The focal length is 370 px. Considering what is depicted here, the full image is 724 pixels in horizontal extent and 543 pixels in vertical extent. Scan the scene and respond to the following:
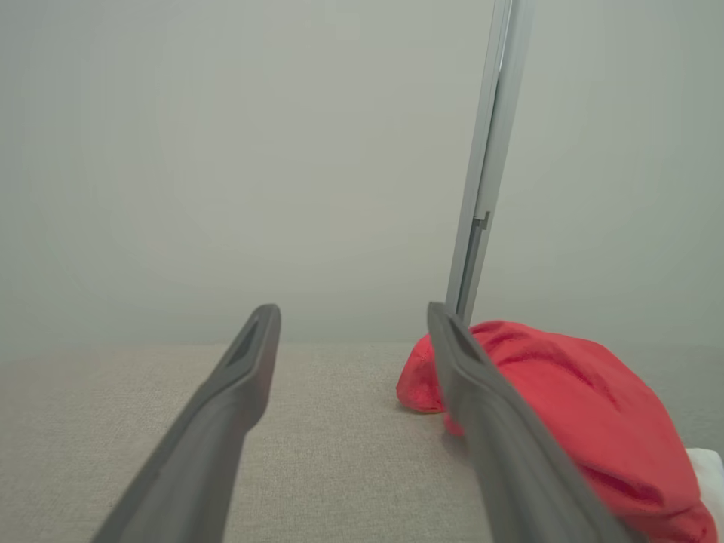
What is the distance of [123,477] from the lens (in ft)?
0.854

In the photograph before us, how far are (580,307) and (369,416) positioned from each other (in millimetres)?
705

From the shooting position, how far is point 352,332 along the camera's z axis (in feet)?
2.543

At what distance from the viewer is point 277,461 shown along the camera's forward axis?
0.283 m

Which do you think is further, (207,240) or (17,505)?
(207,240)

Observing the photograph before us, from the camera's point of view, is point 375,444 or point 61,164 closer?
point 375,444

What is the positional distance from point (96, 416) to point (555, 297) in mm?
836

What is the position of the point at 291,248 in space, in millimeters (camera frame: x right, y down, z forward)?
(-131, -41, 691)

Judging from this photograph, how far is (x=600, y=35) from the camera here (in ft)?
2.139

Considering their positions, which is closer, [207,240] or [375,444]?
[375,444]

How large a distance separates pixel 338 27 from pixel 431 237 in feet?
1.301

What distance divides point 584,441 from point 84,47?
757 millimetres

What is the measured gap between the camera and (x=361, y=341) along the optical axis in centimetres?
78.4

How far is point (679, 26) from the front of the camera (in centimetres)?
65.9

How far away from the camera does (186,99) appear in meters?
0.576

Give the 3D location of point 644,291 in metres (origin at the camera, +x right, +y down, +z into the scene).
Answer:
(0.642, 0.046, 0.848)

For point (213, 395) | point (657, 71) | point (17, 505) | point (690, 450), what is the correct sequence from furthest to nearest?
point (657, 71) > point (690, 450) > point (17, 505) > point (213, 395)

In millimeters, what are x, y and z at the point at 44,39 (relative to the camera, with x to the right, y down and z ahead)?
(-463, -339, 510)

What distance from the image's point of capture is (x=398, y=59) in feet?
2.020

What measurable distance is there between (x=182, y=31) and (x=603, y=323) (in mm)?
1014

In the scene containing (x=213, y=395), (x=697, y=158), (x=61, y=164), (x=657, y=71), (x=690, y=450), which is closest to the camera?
(x=213, y=395)

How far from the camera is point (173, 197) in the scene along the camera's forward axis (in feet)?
2.043

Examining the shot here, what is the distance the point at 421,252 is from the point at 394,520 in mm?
546
